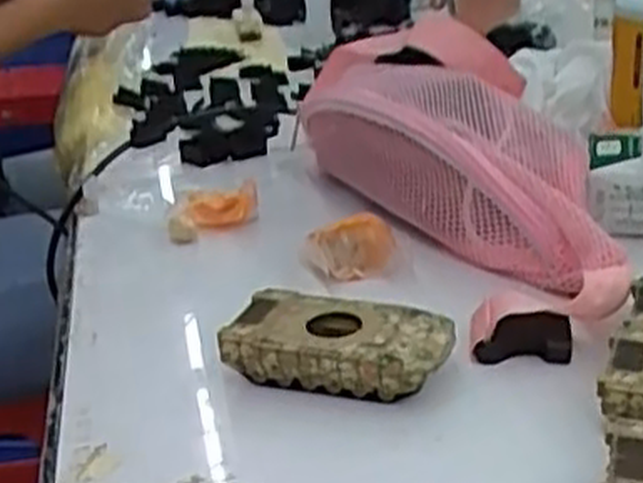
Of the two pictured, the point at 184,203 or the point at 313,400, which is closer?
the point at 313,400

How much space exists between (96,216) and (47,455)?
23.2 cm

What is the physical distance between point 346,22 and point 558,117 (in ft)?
1.475

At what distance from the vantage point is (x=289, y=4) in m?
1.134

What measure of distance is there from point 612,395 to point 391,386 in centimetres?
9.0

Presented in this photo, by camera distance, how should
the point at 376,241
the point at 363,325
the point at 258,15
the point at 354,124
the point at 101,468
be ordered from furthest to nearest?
the point at 258,15, the point at 354,124, the point at 376,241, the point at 363,325, the point at 101,468

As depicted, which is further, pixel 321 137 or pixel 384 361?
pixel 321 137

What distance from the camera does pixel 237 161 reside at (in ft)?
2.327

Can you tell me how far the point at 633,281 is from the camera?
437mm

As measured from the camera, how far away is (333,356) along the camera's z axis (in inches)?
15.79

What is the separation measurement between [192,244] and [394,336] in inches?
8.06

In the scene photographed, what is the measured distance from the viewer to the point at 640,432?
0.332m

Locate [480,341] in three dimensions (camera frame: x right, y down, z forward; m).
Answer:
(0.071, 0.045, 0.427)

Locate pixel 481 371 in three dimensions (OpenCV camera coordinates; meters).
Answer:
(0.072, 0.058, 0.427)

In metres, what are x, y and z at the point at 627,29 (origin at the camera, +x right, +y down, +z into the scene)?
(0.177, -0.123, 0.549)

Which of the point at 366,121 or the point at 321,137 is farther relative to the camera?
the point at 321,137

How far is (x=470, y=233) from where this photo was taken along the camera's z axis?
1.706ft

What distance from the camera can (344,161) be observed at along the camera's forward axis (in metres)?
0.614

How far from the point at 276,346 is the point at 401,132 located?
0.587 feet

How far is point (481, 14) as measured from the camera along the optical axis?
1.069 metres

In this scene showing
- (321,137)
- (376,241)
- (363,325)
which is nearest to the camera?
(363,325)

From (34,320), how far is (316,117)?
0.395 metres

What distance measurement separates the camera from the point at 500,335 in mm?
426
